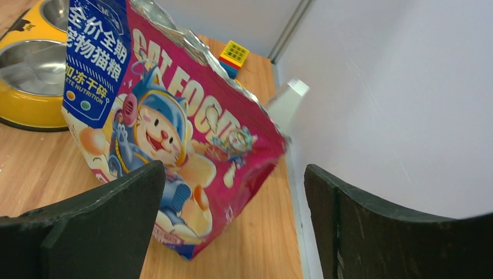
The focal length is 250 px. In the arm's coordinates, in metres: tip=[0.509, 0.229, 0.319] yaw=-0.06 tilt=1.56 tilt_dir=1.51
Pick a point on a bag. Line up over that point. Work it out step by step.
Bag: at (156, 106)
Where the gripper would land: (148, 267)
Offset right in the picture ≈ -0.053 m (measured parallel to the ground, though from here the point appears right of the landing spot)
Offset up in the picture ≈ 0.106 m
Picture right, in the arm's axes = (cos(yaw), sin(yaw)) = (cos(-0.06), sin(-0.06)) = (0.998, -0.060)
Picture up, in the arm's axes = (-sin(yaw), cos(yaw)) = (0.060, 0.998)
Move = offset right · picture right + offset up · picture up = -0.053 · (0.998, -0.060) + 0.106 · (0.060, 0.998) = (-0.047, 0.109) m
New position = tip + move = (0.509, 0.229) + (-0.047, 0.109) = (0.462, 0.338) m
Distance to move = √((-0.047)² + 0.109²) = 0.119 m
Already lined up (within 0.02 m)? 0.119 ≥ 0.02, so no
